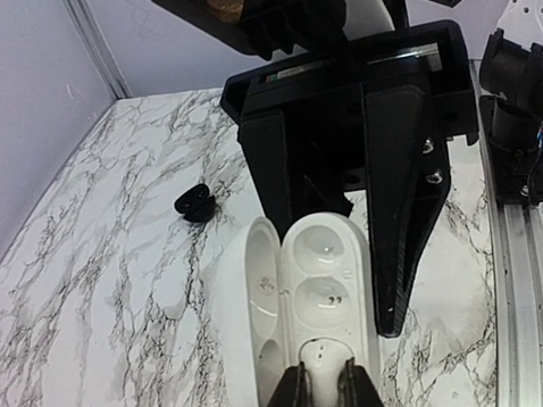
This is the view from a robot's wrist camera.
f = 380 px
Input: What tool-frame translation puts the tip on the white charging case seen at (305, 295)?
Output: Left by 0.2 inches / up by 0.6 inches / forward by 0.8 inches
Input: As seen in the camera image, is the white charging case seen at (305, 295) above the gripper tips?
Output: Yes
